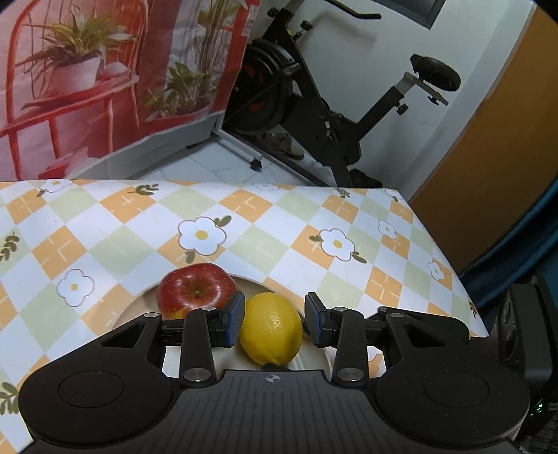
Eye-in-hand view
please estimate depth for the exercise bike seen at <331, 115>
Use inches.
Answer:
Somewhere near 33.4 inches.
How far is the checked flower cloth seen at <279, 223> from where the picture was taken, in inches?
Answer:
Its depth is about 13.5 inches.
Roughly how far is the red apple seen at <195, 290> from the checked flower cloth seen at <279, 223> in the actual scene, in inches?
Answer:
Close to 7.1 inches.
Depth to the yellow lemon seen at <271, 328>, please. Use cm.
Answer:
The yellow lemon seen at <271, 328> sits about 18.7 centimetres away.
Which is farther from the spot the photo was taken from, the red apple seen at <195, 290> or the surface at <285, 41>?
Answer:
The surface at <285, 41> is the farther one.
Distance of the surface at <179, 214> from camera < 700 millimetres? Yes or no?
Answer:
yes
